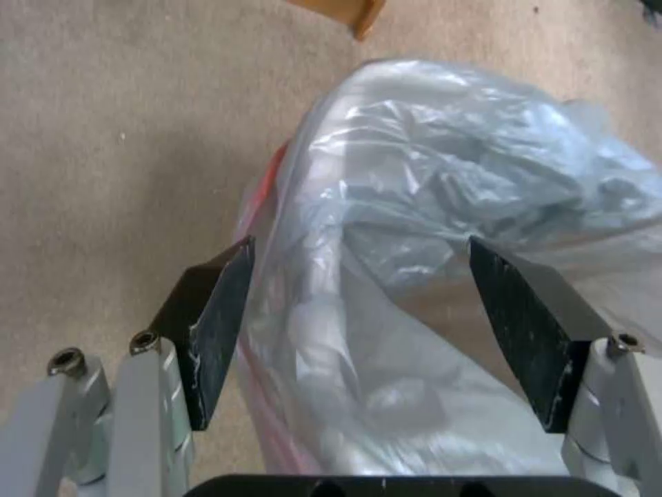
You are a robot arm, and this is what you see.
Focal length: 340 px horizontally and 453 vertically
Q: The spot at pixel x=112, y=348 is how far from the camera? Answer in a sentence.
A: The spot at pixel x=112, y=348 is at a depth of 316 mm.
Q: How far away does the spot at pixel x=175, y=164 sit from the point where this was shot? Answer in a sentence.
A: The estimated depth of the spot at pixel x=175, y=164 from the camera is 370 mm.
Q: Please verify whether the lens is less than 300 mm from the spot at pixel x=647, y=78.
A: no
Q: The spot at pixel x=82, y=253 vs the spot at pixel x=508, y=63: is the first one farther from the camera?
A: no
Q: Am I right that the spot at pixel x=198, y=145 is closer to the camera than the spot at pixel x=348, y=51, or not?
A: yes
Q: Quick check: how far is the spot at pixel x=82, y=253 from the spot at pixel x=175, y=164? Answer in a sentence.
A: Taking depth into account, the spot at pixel x=82, y=253 and the spot at pixel x=175, y=164 are 111 mm apart.
